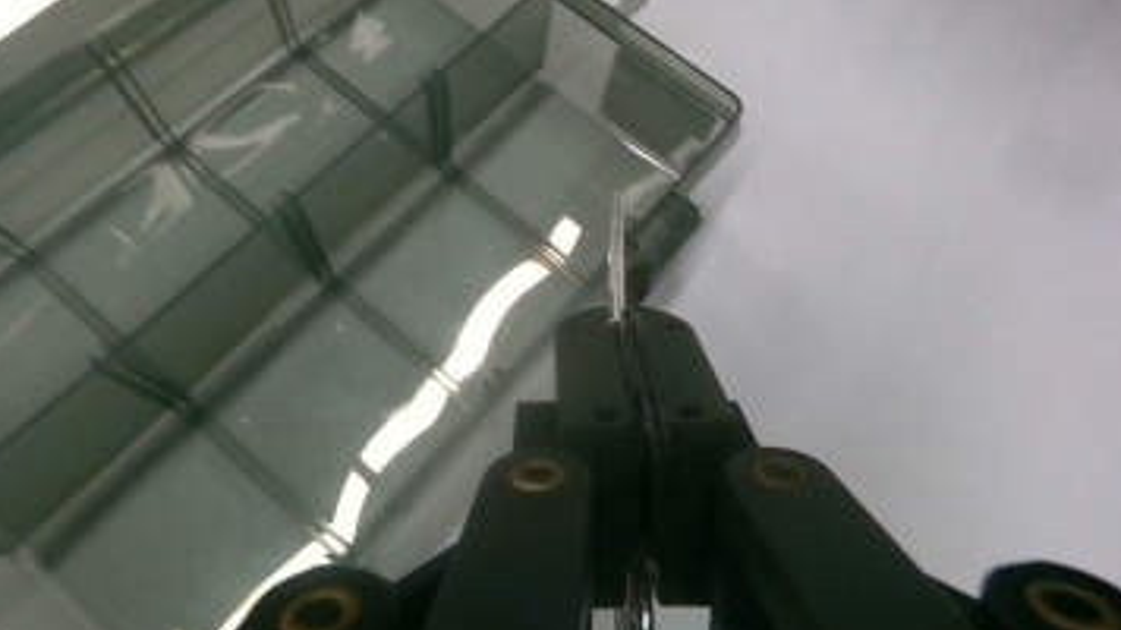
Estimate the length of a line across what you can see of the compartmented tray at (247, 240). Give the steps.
Actual size ≈ 13.5 cm
Edges: (98, 31), (417, 489)
Size in pixels = √((417 - 98)² + (489 - 31)²) = 558 px
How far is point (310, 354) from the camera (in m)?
0.183
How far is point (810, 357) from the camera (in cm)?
20.1
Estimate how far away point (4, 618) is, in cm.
15.5
